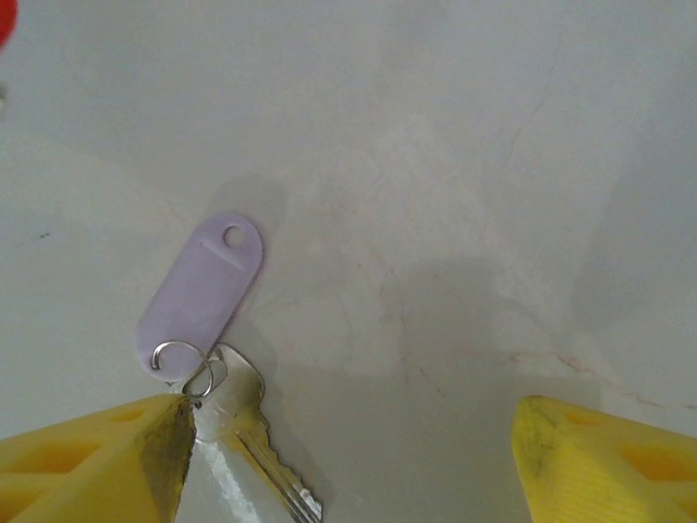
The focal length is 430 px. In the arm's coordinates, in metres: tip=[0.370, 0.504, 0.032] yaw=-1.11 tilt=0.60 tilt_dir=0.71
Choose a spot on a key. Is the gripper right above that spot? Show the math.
Key: pixel (229, 418)
Going straight down, the gripper lands at: (361, 401)
Gap right in the image ~ -0.035 m
Gap up in the image ~ -0.006 m
Image right, in the arm's axes = (cos(yaw), sin(yaw)) = (cos(-1.11), sin(-1.11)) = (0.445, -0.896)
Image up, in the arm's axes = (-sin(yaw), cos(yaw)) = (0.896, 0.445)
Move = gap right * image right + gap up * image up = -0.035 * (0.445, -0.896) + (-0.006) * (0.896, 0.445) = (-0.021, 0.029) m
New position = tip + move = (0.370, 0.504) + (-0.021, 0.029) = (0.349, 0.533) m
Distance to move = sqrt((-0.021)**2 + 0.029**2) = 0.036 m
Lined up (within 0.02 m)? 0.036 >= 0.02, so no
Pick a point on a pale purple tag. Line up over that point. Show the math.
Pale purple tag: pixel (211, 275)
Going straight down, the gripper lands at: (361, 401)
Gap right in the image ~ -0.041 m
Gap up in the image ~ 0.033 m
Image right, in the arm's axes = (cos(yaw), sin(yaw)) = (cos(-1.11), sin(-1.11)) = (0.445, -0.896)
Image up, in the arm's axes = (-sin(yaw), cos(yaw)) = (0.896, 0.445)
Move = gap right * image right + gap up * image up = -0.041 * (0.445, -0.896) + 0.033 * (0.896, 0.445) = (0.011, 0.051) m
New position = tip + move = (0.370, 0.504) + (0.011, 0.051) = (0.381, 0.555) m
Distance to move = sqrt(0.011**2 + 0.051**2) = 0.052 m
Lined up to begin with (within 0.02 m)? 0.052 >= 0.02, so no
